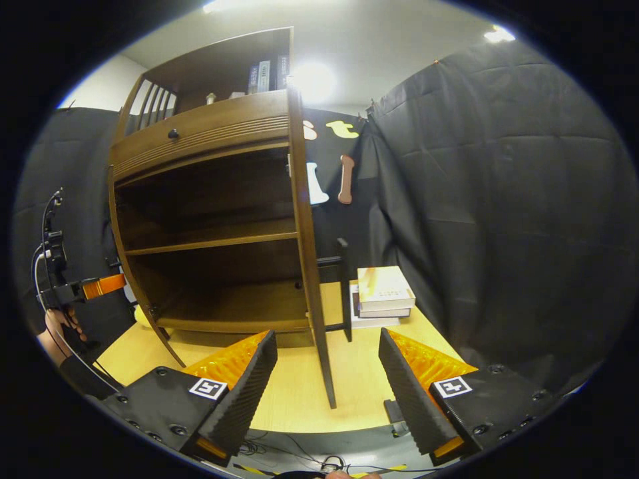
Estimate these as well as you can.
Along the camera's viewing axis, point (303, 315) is 21.5 inches out.
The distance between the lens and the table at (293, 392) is 14.3 inches.
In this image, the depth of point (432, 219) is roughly 34.5 inches.
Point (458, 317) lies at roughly 28.8 inches from the camera.
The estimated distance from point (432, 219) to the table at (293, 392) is 36.6 inches.
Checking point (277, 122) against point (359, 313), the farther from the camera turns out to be point (359, 313).
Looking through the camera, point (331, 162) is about 45.6 inches away.
